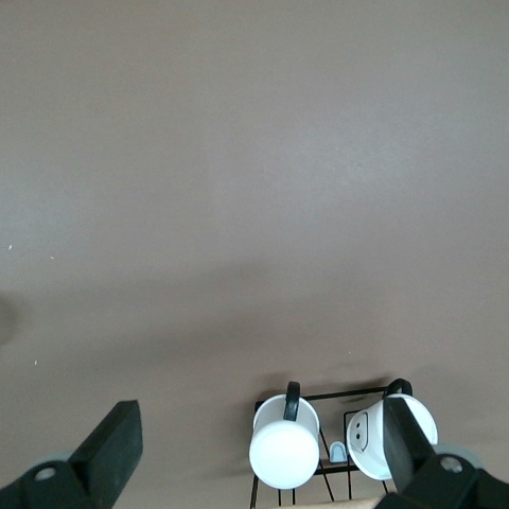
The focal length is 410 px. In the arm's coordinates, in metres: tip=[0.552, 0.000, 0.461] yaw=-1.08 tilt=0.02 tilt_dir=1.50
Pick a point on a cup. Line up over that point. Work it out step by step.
Cup: pixel (283, 445)
Where the gripper would land: (285, 264)
Error right in the picture ≈ -0.002 m
Error up in the picture ≈ -0.206 m
Picture right, in the arm's axes = (cos(yaw), sin(yaw)) = (cos(-1.08), sin(-1.08)) = (0.471, -0.882)
Picture up, in the arm's axes = (-sin(yaw), cos(yaw)) = (0.882, 0.471)
Move = error right * picture right + error up * picture up = -0.002 * (0.471, -0.882) + (-0.206) * (0.882, 0.471) = (-0.183, -0.095) m
New position = tip + move = (0.552, 0.000) + (-0.183, -0.095) = (0.369, -0.095) m
Distance to move = sqrt((-0.183)^2 + (-0.095)^2) = 0.206 m
Lined up already (within 0.02 m)? 0.206 >= 0.02, so no
